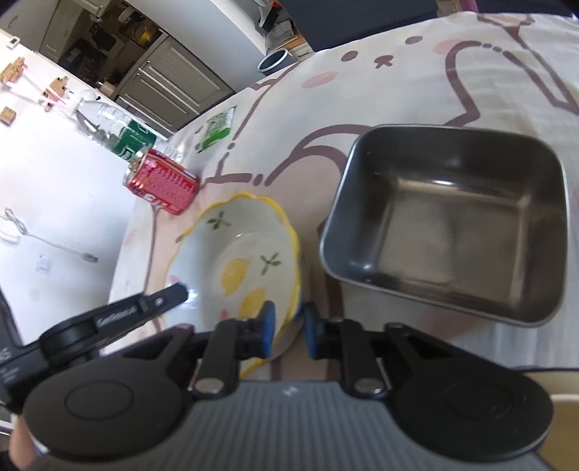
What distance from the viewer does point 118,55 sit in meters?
1.83

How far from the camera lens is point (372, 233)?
181 millimetres

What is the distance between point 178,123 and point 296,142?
8.731 feet

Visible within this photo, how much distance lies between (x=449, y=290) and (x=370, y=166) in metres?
0.10

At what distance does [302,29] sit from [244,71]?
1.51 metres

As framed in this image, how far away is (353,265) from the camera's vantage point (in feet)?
0.56

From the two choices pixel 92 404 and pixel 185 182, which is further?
pixel 185 182

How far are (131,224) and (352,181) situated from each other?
0.46 metres

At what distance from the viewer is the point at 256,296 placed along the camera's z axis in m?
0.21

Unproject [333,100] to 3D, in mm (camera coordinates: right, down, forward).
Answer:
(48, -160, 264)

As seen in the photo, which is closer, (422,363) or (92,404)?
(92,404)

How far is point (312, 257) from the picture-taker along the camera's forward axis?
0.21m

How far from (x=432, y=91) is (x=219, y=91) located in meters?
2.31

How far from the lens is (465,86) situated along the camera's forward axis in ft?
0.58

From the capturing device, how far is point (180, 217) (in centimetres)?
35.0

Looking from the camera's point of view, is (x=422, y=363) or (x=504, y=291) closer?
(x=422, y=363)

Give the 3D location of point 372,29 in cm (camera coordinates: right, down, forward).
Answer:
(21.8, -57.7, 51.9)

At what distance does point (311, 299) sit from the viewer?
0.20 meters

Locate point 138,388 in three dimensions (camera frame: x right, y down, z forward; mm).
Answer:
(-36, 34, 50)

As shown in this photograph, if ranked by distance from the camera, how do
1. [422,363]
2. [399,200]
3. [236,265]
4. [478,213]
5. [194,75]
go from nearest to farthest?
[422,363] < [478,213] < [399,200] < [236,265] < [194,75]

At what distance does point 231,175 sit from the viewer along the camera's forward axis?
0.31 meters

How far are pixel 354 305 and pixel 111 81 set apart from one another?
123.65 inches

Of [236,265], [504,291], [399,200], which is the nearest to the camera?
[504,291]
